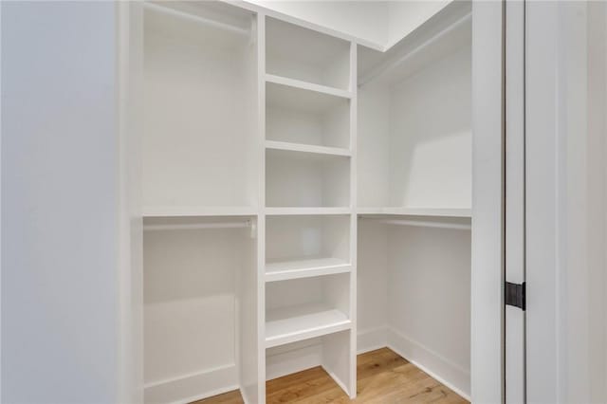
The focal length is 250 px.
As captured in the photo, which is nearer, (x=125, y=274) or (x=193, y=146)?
(x=125, y=274)

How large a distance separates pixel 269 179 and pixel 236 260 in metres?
0.48

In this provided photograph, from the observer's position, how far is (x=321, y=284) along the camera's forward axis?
1.54 metres

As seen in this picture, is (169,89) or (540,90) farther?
(169,89)

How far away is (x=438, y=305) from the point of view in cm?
146

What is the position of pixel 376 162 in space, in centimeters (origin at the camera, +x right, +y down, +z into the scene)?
(50, -27, 176)

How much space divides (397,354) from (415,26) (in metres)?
1.87

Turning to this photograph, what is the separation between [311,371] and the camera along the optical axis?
1471mm

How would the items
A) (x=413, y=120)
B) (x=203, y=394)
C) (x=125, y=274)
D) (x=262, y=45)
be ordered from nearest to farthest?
1. (x=125, y=274)
2. (x=262, y=45)
3. (x=203, y=394)
4. (x=413, y=120)

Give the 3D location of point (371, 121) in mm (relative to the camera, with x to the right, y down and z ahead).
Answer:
(464, -548, 1735)

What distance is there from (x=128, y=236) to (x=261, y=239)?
89 centimetres

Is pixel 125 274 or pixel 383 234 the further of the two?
pixel 383 234

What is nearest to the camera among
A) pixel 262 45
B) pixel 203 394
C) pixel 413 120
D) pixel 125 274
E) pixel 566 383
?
pixel 125 274

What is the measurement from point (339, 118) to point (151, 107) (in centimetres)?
93

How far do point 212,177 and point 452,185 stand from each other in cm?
129

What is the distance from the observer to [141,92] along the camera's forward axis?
1.28 ft

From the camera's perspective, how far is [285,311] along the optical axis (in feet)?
4.61

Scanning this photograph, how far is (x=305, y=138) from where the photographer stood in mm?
1523

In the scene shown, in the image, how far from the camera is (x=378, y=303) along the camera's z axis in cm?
176

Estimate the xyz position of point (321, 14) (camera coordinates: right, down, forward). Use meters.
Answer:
(0.11, -1.13, 1.53)

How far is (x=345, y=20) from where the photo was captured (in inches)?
63.6

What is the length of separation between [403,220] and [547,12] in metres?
1.00

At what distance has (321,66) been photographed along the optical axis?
1512mm
